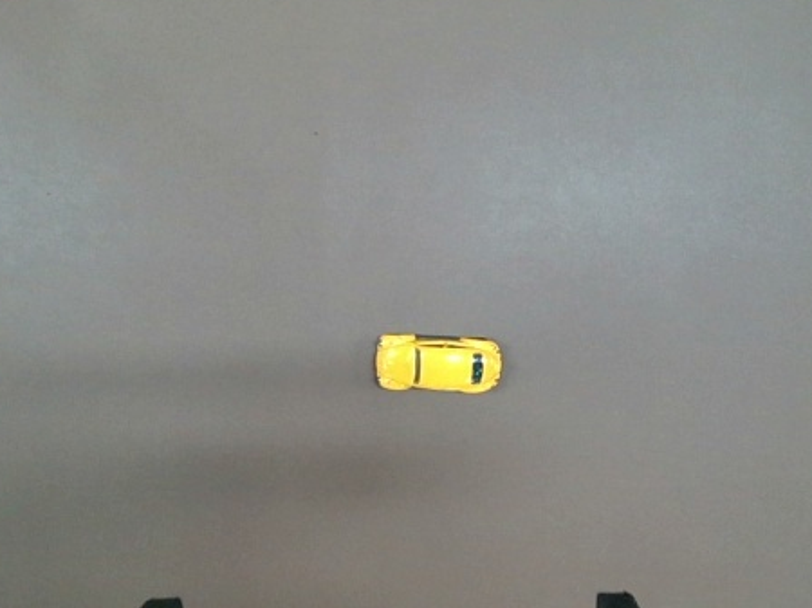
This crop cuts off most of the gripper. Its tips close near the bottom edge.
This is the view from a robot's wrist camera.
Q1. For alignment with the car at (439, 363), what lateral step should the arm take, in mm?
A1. 15 millimetres to the right

